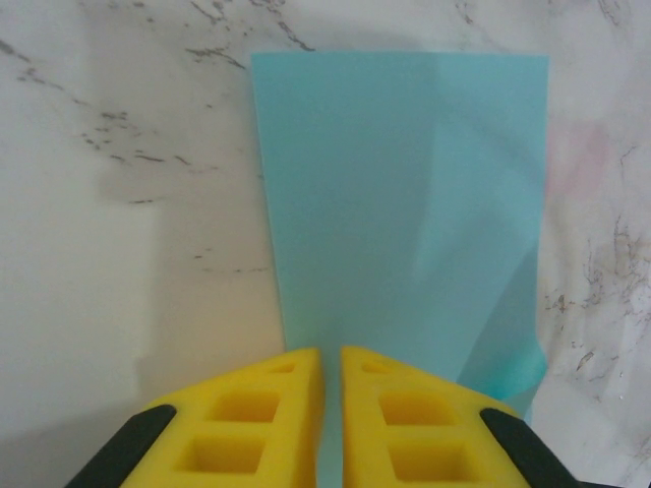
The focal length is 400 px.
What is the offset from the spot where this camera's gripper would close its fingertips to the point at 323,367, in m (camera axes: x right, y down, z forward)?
(-0.001, 0.000, -0.002)

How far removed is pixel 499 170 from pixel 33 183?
11.3 cm

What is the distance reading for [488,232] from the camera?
4.70 inches

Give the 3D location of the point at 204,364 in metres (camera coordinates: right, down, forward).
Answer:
(-0.023, 0.024, 0.077)

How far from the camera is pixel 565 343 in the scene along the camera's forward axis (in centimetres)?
16.1

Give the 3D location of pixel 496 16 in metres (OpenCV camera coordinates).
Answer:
(0.046, -0.060, 0.105)

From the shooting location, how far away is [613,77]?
5.73 inches

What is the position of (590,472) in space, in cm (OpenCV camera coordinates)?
(13.6, 11.7, 20.1)

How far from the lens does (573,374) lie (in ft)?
0.558

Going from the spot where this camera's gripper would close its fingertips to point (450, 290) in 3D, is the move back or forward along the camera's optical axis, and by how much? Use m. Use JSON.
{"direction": "forward", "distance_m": 0.019}

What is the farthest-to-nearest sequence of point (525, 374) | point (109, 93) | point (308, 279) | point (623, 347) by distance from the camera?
point (623, 347) → point (525, 374) → point (308, 279) → point (109, 93)

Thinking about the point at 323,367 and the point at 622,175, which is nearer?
the point at 323,367

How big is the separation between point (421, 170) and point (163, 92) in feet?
0.204

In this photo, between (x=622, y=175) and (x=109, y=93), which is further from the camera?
(x=622, y=175)

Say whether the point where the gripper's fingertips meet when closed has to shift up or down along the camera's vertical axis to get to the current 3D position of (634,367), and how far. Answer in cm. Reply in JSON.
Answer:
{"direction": "down", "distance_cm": 3.7}

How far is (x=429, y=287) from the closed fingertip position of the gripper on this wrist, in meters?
0.036

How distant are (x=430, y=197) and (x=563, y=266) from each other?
80mm

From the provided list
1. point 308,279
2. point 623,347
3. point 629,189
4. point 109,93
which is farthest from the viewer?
point 623,347

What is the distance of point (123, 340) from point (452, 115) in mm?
91

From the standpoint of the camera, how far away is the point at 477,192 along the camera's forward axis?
0.372ft

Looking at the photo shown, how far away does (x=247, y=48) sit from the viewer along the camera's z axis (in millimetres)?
71

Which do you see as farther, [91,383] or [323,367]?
[323,367]

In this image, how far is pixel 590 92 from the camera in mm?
138

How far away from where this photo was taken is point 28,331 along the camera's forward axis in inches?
2.38

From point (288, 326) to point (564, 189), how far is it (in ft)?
0.371

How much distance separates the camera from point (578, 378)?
0.174 m
